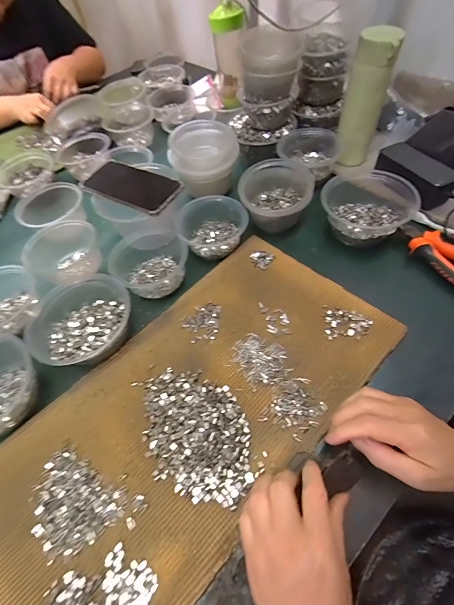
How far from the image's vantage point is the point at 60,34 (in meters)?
0.84

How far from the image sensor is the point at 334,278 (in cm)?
49.4

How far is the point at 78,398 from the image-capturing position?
0.39m

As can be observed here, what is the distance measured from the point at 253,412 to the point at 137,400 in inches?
5.68

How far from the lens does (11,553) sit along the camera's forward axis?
0.991 feet

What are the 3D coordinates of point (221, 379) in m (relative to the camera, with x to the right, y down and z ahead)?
(-0.007, 0.096, 0.381)

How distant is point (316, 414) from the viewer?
13.57 inches

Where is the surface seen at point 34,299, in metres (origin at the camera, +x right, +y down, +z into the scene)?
(-0.302, -0.005, 0.478)

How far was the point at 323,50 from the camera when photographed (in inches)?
21.14

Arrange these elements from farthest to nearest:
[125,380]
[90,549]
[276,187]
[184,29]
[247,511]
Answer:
[184,29] → [276,187] → [125,380] → [90,549] → [247,511]

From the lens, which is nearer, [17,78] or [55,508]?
[55,508]

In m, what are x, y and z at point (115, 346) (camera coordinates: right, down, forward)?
(-0.149, 0.058, 0.406)

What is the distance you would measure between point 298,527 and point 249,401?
14.1cm

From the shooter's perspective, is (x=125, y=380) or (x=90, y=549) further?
(x=125, y=380)

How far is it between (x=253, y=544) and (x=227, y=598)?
2.73 inches

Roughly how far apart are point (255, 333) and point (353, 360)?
12.6 centimetres

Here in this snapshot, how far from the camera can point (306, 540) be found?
23.3 cm

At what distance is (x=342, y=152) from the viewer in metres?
0.57

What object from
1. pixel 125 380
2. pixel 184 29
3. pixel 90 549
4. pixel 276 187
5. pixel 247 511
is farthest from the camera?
pixel 184 29

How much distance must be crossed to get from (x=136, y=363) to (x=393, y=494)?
12.91 inches

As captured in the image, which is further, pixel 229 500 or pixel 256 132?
pixel 256 132

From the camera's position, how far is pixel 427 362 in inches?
14.91

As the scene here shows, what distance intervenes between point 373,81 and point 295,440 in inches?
21.16
